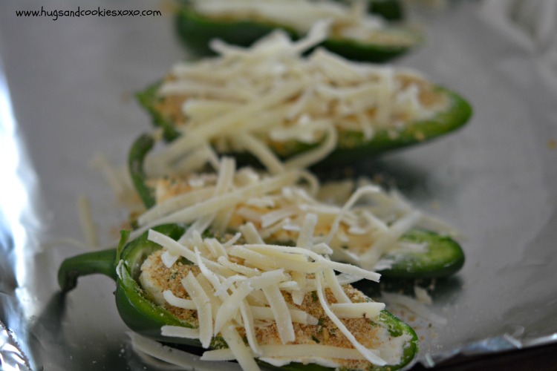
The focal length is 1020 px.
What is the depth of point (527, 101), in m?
0.276
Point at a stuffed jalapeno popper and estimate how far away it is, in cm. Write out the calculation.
Position in the image: (298, 104)
Edge pixels: (139, 99), (469, 110)
Span in pixels = √((469 − 139)² + (110 − 99)²) = 330 px
Real span ≈ 7.9 cm
Distance from the camera = focal length × real span ÷ span in pixels = 1020 × 7.9 ÷ 330 = 24.4 cm
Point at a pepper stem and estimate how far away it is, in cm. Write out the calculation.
Position in the image: (87, 267)
Edge pixels: (58, 277), (115, 257)
Span in pixels = √((115 − 58)² + (277 − 257)²) = 60 px
Real span ≈ 1.2 cm
Distance from the camera = focal length × real span ÷ span in pixels = 1020 × 1.2 ÷ 60 = 20.4 cm
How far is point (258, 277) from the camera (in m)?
0.178
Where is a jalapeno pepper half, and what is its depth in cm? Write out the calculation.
Position in the image: (347, 139)
Edge pixels: (154, 125), (463, 125)
Span in pixels = 463 − 154 = 309 px
Real span ≈ 7.4 cm
Distance from the camera = focal length × real span ÷ span in pixels = 1020 × 7.4 ÷ 309 = 24.4 cm
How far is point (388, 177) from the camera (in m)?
0.253
